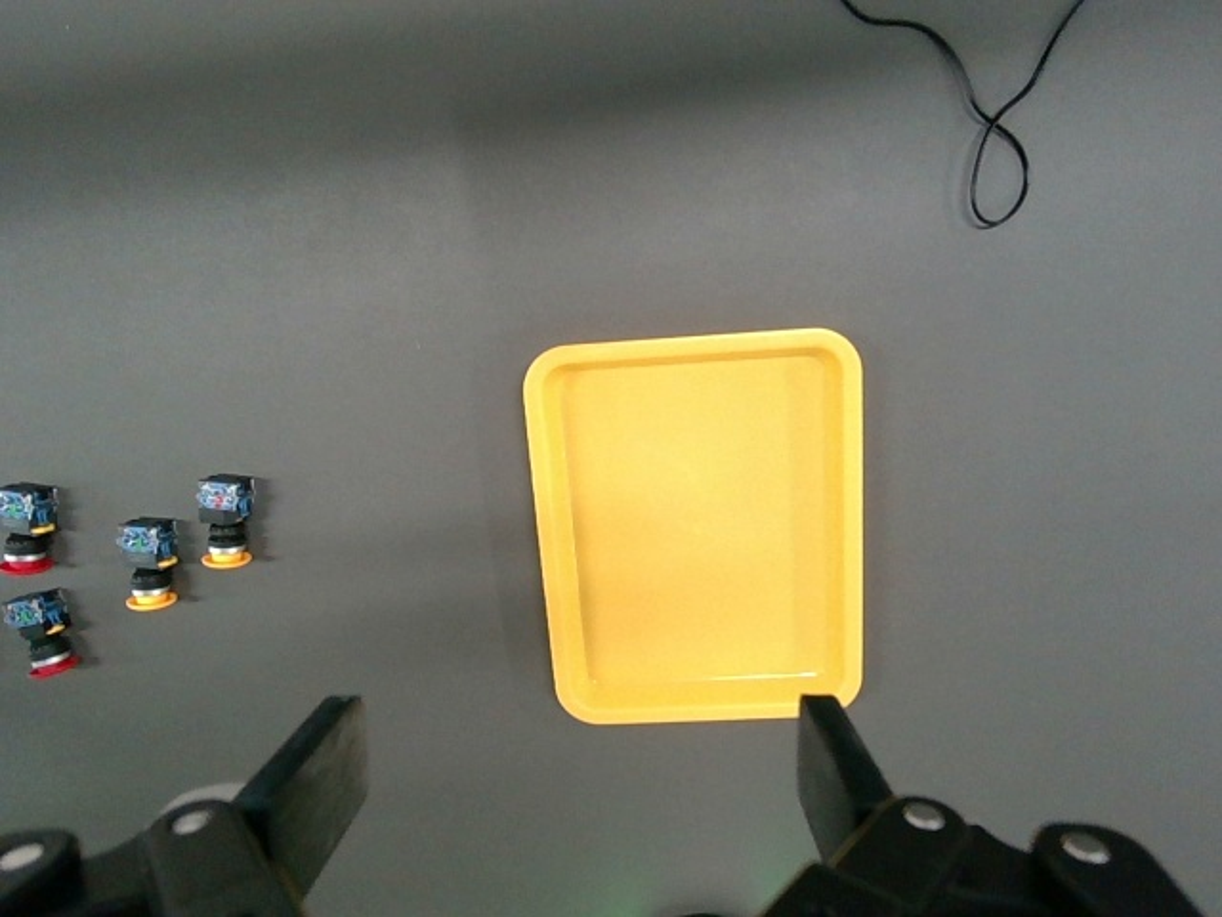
What would you say the width of the yellow tray is? In cm, please. Digits only.
Answer: 26.4
depth of the yellow tray
In cm, please. Digits only.
Answer: 62.3
